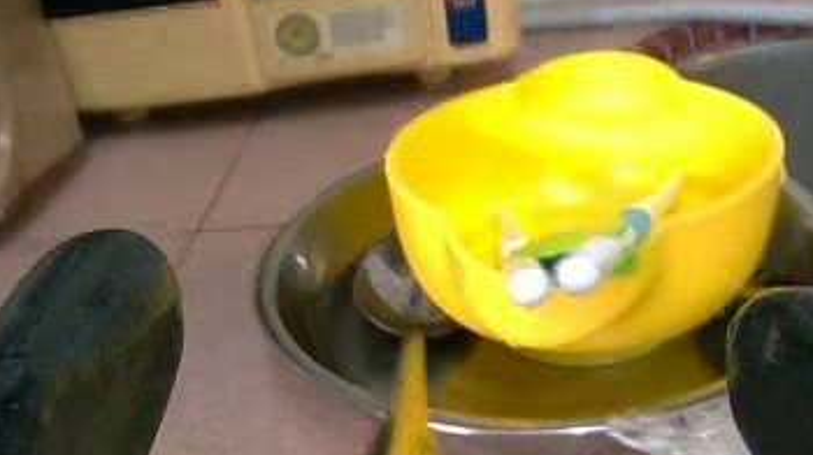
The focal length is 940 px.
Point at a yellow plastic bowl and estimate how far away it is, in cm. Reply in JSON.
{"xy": [572, 142], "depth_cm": 31.4}
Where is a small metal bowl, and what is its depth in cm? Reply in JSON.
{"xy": [486, 386], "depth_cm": 26.2}
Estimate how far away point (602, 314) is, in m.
0.211
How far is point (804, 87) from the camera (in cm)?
51.3
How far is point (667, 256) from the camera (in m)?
0.222
